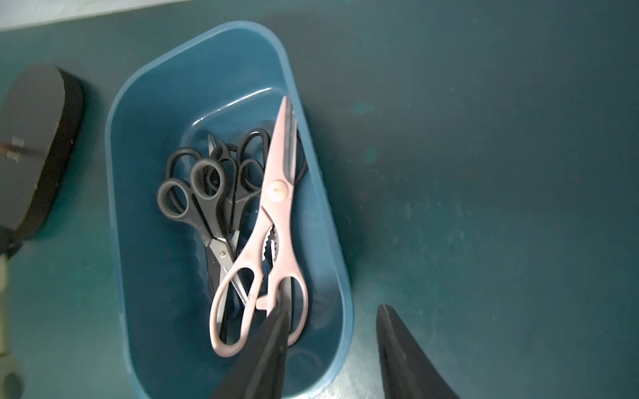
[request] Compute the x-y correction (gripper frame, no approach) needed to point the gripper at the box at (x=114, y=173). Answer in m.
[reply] Go 0.172m left and 0.024m up.
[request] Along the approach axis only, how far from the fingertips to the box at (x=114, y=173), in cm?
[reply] About 10.6cm, forward only.
